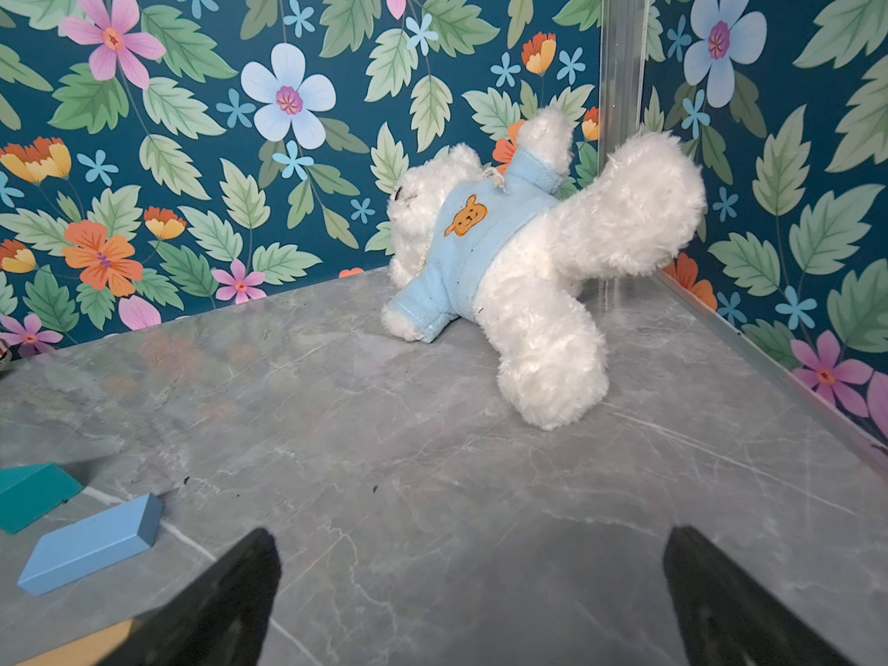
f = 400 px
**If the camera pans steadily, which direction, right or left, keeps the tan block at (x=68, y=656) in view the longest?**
Left.

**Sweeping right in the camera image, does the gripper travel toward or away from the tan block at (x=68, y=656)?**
Away from.

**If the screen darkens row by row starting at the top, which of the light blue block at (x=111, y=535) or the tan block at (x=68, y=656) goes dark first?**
The light blue block.

